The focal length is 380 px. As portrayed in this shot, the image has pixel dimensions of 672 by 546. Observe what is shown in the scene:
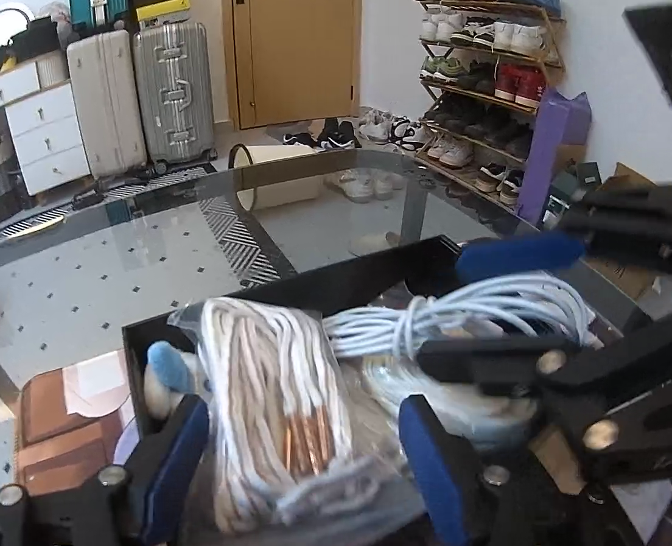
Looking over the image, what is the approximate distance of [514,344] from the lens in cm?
10.9

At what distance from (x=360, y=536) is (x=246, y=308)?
0.10m

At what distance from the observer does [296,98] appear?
7.556ft

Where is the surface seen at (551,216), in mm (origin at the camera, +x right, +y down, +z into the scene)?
(822, -229, 1249)

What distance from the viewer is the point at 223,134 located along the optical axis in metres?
2.17

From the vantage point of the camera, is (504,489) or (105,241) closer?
(504,489)

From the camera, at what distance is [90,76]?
1220 millimetres

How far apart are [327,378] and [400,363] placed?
0.116ft

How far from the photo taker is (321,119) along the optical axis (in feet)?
7.86

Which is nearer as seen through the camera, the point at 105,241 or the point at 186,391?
the point at 186,391

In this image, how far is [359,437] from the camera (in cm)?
11.8

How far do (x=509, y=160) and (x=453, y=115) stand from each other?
365 millimetres

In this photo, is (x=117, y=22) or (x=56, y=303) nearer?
(x=56, y=303)

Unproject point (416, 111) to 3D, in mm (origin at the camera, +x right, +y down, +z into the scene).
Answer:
(498, -976, 2082)

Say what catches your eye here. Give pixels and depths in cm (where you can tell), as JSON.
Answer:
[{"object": "black tray", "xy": [367, 267], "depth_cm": 19.3}, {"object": "small blue-and-white soft toy", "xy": [169, 371], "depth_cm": 12.4}, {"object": "glass table", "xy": [93, 263]}]

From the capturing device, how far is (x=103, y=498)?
0.06 m

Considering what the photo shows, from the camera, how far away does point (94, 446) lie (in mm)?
161

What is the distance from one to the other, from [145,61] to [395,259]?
170.7 centimetres
